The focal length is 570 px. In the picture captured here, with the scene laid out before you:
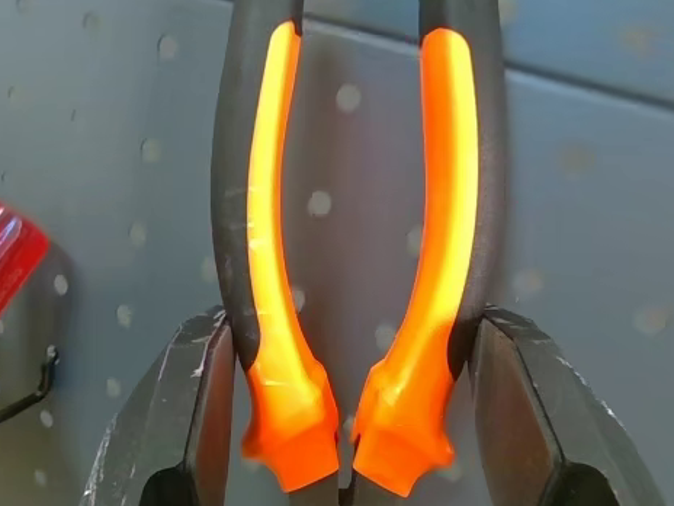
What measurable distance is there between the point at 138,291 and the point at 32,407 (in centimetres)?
6.7

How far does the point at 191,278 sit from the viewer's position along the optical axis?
0.16 meters

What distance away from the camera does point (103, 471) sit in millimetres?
84

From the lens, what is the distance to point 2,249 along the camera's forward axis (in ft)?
0.49

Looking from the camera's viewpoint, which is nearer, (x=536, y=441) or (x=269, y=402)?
(x=536, y=441)

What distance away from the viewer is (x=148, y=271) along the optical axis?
0.16 m

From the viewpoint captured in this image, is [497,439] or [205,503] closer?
[205,503]

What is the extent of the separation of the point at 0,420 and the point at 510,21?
0.615 feet

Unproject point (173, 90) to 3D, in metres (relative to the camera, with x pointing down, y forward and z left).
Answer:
(-0.043, 0.153, 0.043)

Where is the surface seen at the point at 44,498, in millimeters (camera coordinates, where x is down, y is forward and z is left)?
(88, 197, 105)

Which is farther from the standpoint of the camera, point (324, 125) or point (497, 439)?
point (324, 125)

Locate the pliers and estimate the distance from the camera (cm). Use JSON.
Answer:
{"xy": [439, 218], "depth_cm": 12.6}

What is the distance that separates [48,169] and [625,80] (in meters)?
0.15

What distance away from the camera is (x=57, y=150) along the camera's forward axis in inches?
6.68

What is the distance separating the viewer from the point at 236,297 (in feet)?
0.40

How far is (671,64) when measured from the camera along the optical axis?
114 mm

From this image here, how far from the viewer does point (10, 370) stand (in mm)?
192
